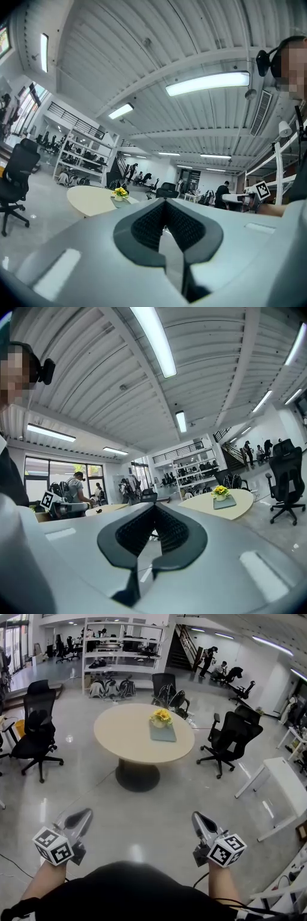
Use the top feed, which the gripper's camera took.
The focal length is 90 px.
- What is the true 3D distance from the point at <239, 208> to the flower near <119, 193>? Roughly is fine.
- 121 centimeters
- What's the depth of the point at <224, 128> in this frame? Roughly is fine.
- 200 centimeters
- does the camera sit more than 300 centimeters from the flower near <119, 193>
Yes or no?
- no
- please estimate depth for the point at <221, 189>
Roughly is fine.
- 301 centimeters
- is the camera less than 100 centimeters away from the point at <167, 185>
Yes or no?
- no
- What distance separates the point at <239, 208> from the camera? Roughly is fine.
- 22 centimeters
